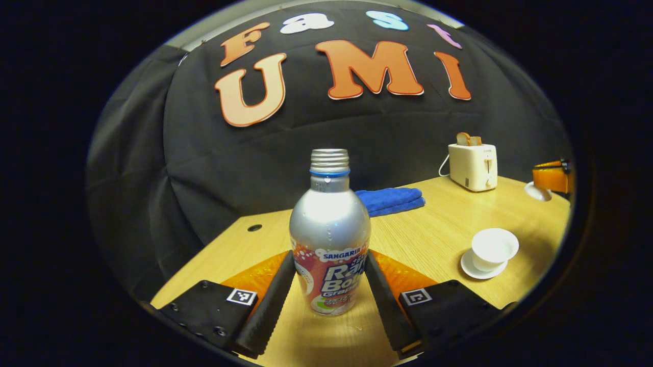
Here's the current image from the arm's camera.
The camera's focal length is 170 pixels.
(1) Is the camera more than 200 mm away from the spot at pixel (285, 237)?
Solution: Yes
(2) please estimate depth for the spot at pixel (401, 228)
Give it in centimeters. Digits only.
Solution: 31.6
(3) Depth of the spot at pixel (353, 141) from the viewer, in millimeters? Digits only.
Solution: 511
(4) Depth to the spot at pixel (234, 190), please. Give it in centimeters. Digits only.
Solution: 53.7
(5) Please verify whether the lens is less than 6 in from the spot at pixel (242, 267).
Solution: No
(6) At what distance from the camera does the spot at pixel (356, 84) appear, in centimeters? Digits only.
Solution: 42.3
